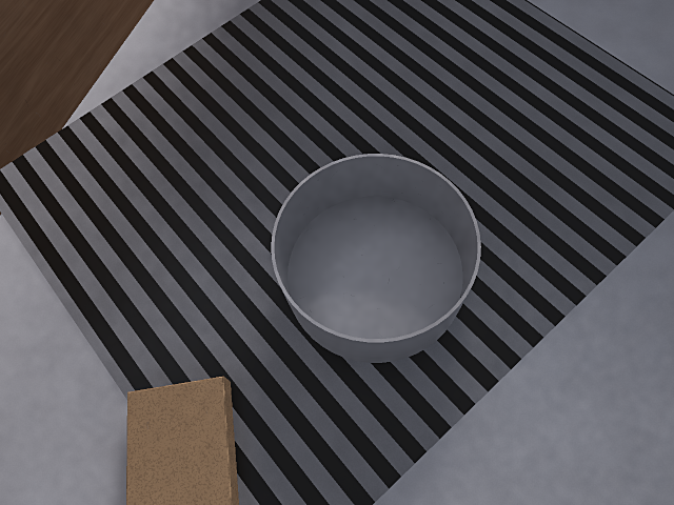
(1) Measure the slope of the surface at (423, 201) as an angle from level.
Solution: Approximately 88°.
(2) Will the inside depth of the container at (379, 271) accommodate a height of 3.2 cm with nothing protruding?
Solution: Yes.
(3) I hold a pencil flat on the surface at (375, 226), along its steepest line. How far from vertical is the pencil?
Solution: Approximately 90°.
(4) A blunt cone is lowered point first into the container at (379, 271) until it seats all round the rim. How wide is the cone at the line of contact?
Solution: Approximately 12.6 cm.
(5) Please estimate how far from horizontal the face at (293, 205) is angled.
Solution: Approximately 89°.
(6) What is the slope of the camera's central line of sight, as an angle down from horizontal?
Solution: Approximately 65°.
